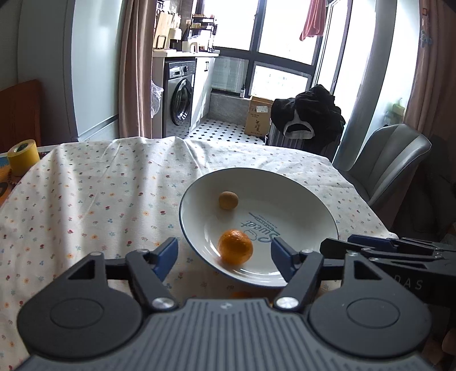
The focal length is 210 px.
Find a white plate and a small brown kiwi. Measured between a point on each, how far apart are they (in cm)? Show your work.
White plate: pixel (308, 197), depth: about 31.2 cm
Small brown kiwi: pixel (228, 200), depth: about 29.8 cm
Difference across the image: about 12.5 cm
Depth difference = 31.2 - 29.8 = 1.4 cm
Straight-line distance = sqrt(difference across the image^2 + depth difference^2) = sqrt(12.5^2 + 1.4^2) = 12.6 cm
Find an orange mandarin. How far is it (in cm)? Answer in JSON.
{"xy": [235, 250], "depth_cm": 21.5}
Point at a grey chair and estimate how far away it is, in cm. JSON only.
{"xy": [385, 163], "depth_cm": 89.0}
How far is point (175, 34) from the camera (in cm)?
161.8
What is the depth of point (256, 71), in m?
2.469
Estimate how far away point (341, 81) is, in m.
1.446
